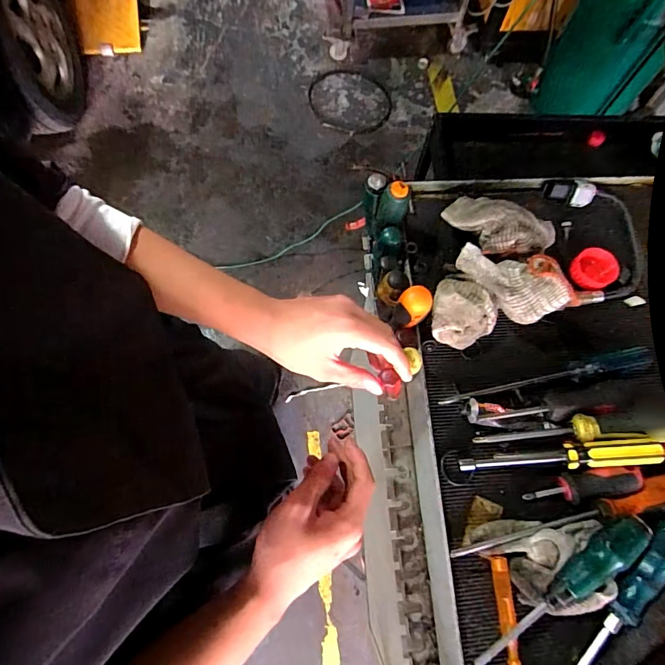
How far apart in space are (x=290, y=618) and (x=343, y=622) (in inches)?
5.95

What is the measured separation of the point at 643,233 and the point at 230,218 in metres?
1.456

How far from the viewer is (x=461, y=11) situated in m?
1.804

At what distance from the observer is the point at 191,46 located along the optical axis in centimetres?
193.0

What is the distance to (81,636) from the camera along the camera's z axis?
0.224 metres

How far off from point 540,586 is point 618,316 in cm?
30.4

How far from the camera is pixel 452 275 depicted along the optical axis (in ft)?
1.517

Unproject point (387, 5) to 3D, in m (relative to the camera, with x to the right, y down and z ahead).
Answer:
(0.239, -1.409, 1.808)

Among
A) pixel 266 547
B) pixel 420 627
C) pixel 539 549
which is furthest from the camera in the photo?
pixel 420 627

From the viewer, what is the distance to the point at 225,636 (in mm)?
305

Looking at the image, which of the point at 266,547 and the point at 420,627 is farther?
the point at 420,627

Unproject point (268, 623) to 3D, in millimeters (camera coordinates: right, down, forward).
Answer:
(-49, 224, 322)

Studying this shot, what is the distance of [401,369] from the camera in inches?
14.54

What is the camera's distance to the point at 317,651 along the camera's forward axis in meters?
1.175

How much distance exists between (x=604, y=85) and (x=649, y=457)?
176.5 cm

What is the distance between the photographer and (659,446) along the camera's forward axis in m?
0.384

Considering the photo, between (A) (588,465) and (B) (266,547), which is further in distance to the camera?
(A) (588,465)

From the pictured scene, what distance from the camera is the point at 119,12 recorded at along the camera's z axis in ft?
6.114

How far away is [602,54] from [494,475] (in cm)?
175.8

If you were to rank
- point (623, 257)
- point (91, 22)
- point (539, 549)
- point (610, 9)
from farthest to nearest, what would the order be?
point (91, 22) → point (610, 9) → point (623, 257) → point (539, 549)

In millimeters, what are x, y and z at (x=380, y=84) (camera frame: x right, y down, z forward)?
(218, -1129, 1908)

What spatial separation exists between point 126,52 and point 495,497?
229.1cm

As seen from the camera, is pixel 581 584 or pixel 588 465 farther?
pixel 588 465
